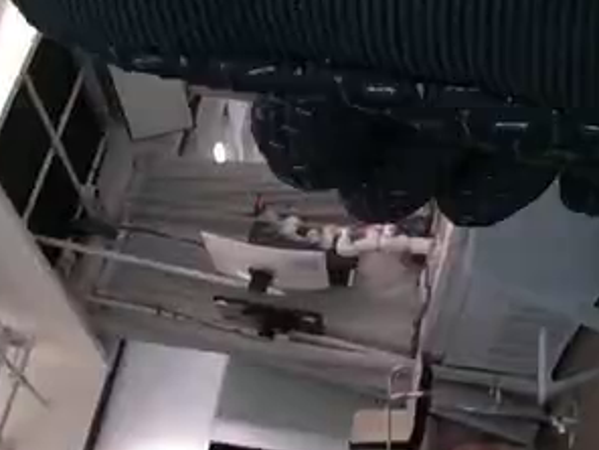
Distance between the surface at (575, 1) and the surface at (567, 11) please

0.001m

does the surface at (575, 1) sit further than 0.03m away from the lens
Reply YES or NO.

YES

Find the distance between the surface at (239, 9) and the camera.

0.086m

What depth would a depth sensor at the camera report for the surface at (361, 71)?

0.084m

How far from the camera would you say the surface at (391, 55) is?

0.081m

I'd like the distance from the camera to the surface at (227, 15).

0.087m

